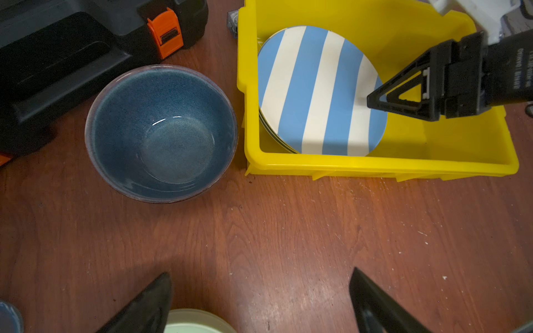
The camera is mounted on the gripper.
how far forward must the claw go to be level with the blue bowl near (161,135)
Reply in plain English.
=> Along where the gripper points, the separation between its tips and the blue bowl near (161,135) is 7.0 inches.
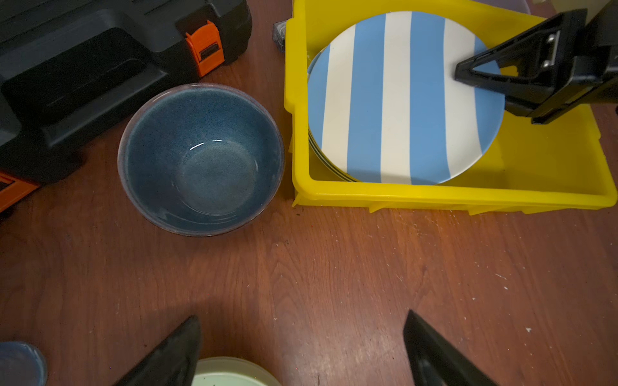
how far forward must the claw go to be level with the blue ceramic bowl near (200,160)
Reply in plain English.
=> Along where the gripper points, the separation between its tips and the blue ceramic bowl near (200,160) is 7.4 inches.
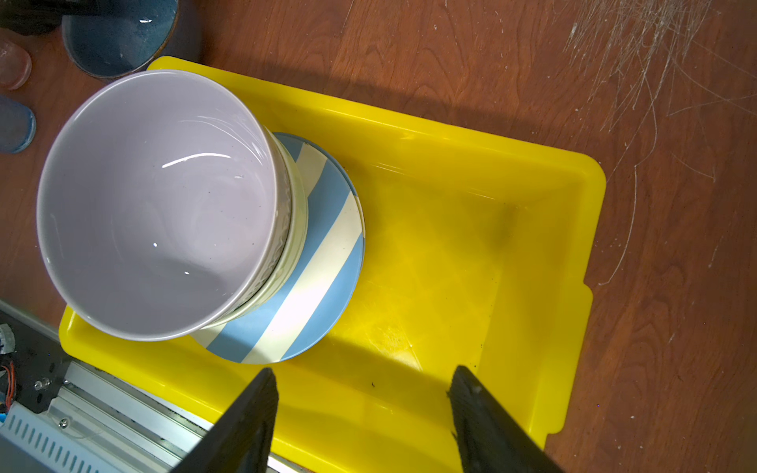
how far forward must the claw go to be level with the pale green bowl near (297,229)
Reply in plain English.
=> Along where the gripper points, the separation between its tips and the pale green bowl near (297,229) is 4.1 inches.
